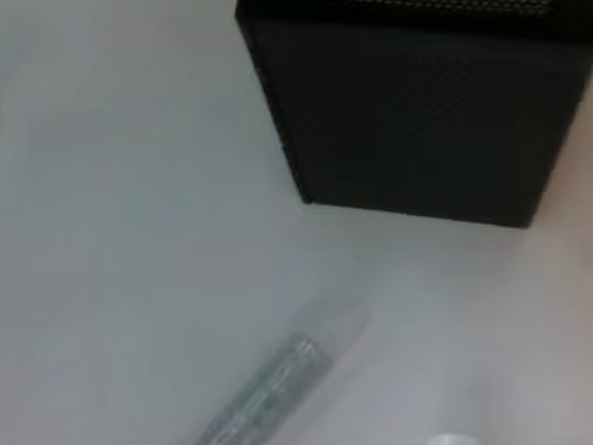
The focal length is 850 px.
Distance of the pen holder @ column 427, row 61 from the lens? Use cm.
17.6 centimeters.
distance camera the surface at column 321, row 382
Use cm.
25.1 centimeters.
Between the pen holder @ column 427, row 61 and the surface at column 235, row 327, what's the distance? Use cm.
11.6 centimeters.
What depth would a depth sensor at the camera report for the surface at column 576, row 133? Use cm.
26.8 centimeters.
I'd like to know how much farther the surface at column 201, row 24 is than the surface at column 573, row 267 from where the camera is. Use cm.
4.4 centimeters.
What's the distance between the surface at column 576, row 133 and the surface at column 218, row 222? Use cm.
11.5 centimeters.
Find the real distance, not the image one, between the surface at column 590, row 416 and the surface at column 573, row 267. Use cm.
4.3 centimeters.
